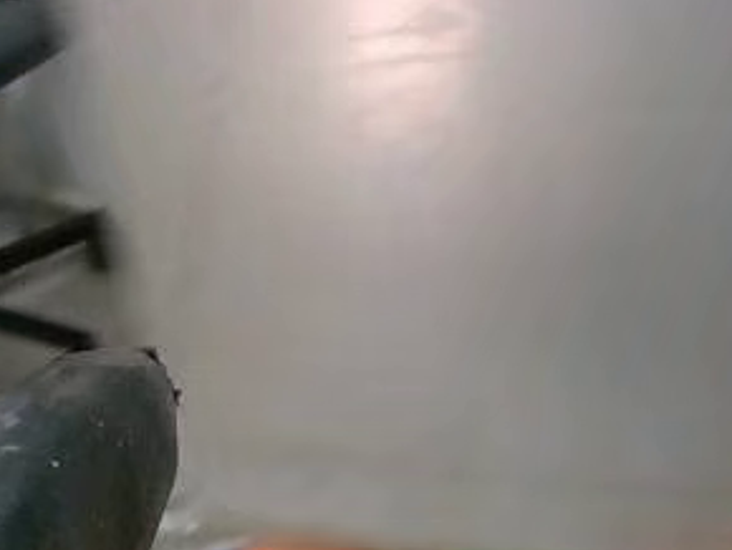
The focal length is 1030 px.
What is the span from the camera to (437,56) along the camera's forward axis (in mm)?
611

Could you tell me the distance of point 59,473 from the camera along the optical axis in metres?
0.07

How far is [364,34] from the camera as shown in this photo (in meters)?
0.62

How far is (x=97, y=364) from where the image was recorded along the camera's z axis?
0.302 feet

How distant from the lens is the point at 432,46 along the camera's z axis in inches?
23.97

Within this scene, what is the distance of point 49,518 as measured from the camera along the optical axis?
0.07 meters

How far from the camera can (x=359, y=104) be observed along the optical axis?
0.65 m

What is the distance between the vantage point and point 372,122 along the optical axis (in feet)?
2.15
